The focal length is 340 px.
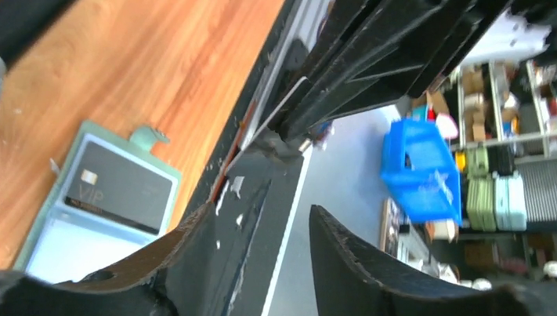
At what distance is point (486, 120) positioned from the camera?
13.863 feet

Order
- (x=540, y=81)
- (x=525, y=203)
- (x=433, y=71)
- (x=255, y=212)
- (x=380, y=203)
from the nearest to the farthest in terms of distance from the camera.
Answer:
(x=433, y=71) → (x=255, y=212) → (x=380, y=203) → (x=525, y=203) → (x=540, y=81)

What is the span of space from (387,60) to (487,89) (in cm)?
507.9

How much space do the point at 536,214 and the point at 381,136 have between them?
3.914 meters

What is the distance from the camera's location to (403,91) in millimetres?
187

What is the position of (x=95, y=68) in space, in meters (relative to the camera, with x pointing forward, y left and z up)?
(0.285, 0.157, 0.077)

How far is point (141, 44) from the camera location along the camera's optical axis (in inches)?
12.84

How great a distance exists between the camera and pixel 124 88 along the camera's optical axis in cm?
30.4

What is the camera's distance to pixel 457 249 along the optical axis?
4318 mm

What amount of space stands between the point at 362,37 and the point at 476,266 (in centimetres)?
489.8

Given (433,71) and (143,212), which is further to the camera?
(143,212)

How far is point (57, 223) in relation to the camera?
232 mm

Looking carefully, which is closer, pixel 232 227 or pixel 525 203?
pixel 232 227

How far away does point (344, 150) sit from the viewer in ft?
2.097

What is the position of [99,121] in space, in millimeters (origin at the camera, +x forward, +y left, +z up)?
(280, 151, 30)

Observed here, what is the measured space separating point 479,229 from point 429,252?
3.683 meters

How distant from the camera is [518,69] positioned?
4.464 meters

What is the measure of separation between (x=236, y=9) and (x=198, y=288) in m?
0.422

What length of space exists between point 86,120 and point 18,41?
73mm

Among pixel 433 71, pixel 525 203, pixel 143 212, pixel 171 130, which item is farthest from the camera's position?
pixel 525 203

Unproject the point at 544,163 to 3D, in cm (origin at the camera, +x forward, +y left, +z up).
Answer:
(393.6, -302.0, -6.5)

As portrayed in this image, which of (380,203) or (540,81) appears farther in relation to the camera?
(540,81)

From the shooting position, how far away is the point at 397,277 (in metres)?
0.073
